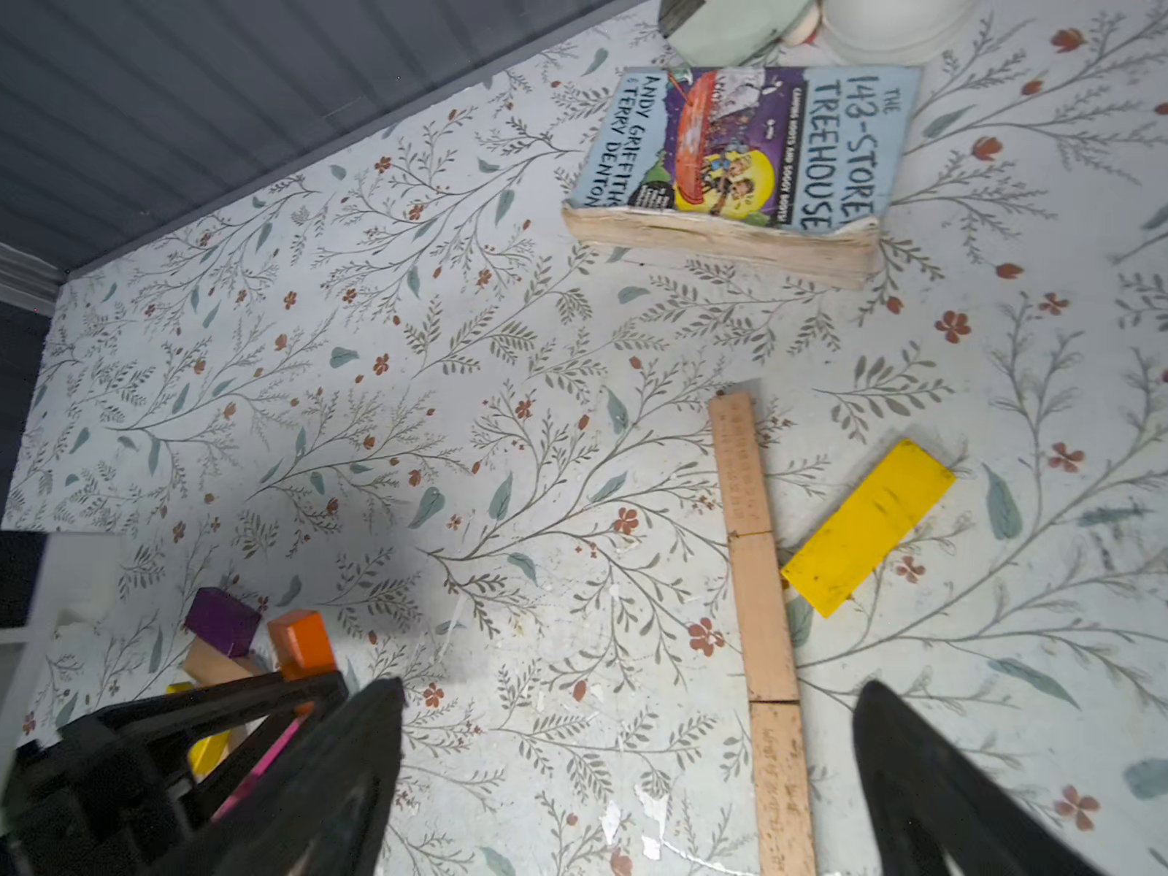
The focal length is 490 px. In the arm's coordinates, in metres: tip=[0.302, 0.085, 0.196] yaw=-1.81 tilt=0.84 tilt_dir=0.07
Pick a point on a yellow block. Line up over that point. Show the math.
Yellow block: at (898, 494)
Spot straight below the gripper: (742, 645)
Gap right in the picture ~ 0.081 m
Gap up in the picture ~ 0.067 m
Picture right, in the arm's axes = (cos(yaw), sin(yaw)) = (cos(-1.81), sin(-1.81)) = (-0.237, -0.972)
Picture up, in the arm's axes = (-sin(yaw), cos(yaw)) = (0.972, -0.237)
Move = gap right * picture right + gap up * picture up = 0.081 * (-0.237, -0.972) + 0.067 * (0.972, -0.237) = (0.046, -0.095) m
New position = tip + move = (0.302, 0.085) + (0.046, -0.095) = (0.348, -0.010) m
Distance to move = sqrt(0.046**2 + (-0.095)**2) = 0.106 m
Lined up before moving (within 0.02 m)? 0.106 >= 0.02, so no
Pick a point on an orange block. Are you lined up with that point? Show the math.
Orange block: at (295, 631)
Spot straight below the gripper: (742, 645)
Gap right in the picture ~ -0.195 m
Gap up in the picture ~ 0.006 m
Picture right, in the arm's axes = (cos(yaw), sin(yaw)) = (cos(-1.81), sin(-1.81)) = (-0.237, -0.972)
Picture up, in the arm's axes = (-sin(yaw), cos(yaw)) = (0.972, -0.237)
Move = gap right * picture right + gap up * picture up = -0.195 * (-0.237, -0.972) + 0.006 * (0.972, -0.237) = (0.052, 0.188) m
New position = tip + move = (0.302, 0.085) + (0.052, 0.188) = (0.354, 0.273) m
Distance to move = sqrt(0.052**2 + 0.188**2) = 0.195 m
Lined up (within 0.02 m)? 0.195 >= 0.02, so no
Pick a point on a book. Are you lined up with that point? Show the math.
Book: at (742, 162)
Spot straight below the gripper: (742, 645)
Gap right in the picture ~ 0.020 m
Gap up in the picture ~ 0.259 m
Picture right, in the arm's axes = (cos(yaw), sin(yaw)) = (cos(-1.81), sin(-1.81)) = (-0.237, -0.972)
Picture up, in the arm's axes = (-sin(yaw), cos(yaw)) = (0.972, -0.237)
Move = gap right * picture right + gap up * picture up = 0.020 * (-0.237, -0.972) + 0.259 * (0.972, -0.237) = (0.247, -0.081) m
New position = tip + move = (0.302, 0.085) + (0.247, -0.081) = (0.549, 0.004) m
Distance to move = sqrt(0.247**2 + (-0.081)**2) = 0.260 m
Lined up (within 0.02 m)? 0.260 >= 0.02, so no
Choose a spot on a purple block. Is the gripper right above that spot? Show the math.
Purple block: at (222, 618)
Spot straight below the gripper: (742, 645)
Gap right in the picture ~ -0.389 m
Gap up in the picture ~ 0.006 m
Picture right, in the arm's axes = (cos(yaw), sin(yaw)) = (cos(-1.81), sin(-1.81)) = (-0.237, -0.972)
Picture up, in the arm's axes = (-sin(yaw), cos(yaw)) = (0.972, -0.237)
Move = gap right * picture right + gap up * picture up = -0.389 * (-0.237, -0.972) + 0.006 * (0.972, -0.237) = (0.098, 0.377) m
New position = tip + move = (0.302, 0.085) + (0.098, 0.377) = (0.400, 0.462) m
Distance to move = sqrt(0.098**2 + 0.377**2) = 0.390 m
Lined up (within 0.02 m)? 0.390 >= 0.02, so no
